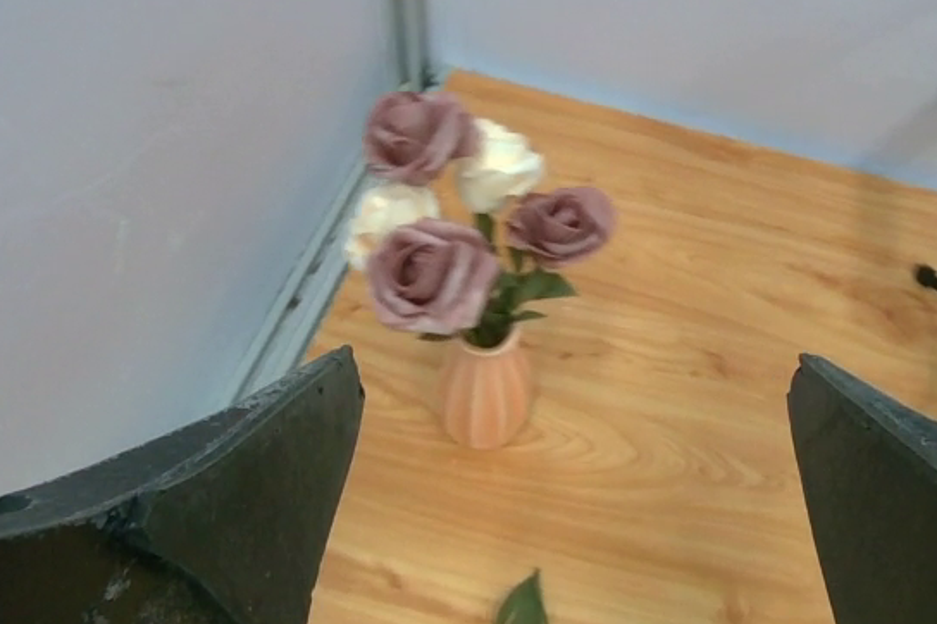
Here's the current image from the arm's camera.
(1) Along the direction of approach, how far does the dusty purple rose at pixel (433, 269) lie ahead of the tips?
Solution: Around 0.117 meters.
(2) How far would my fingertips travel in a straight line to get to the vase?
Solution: Around 0.274 meters.
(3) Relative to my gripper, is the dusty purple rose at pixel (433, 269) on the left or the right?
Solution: Left.
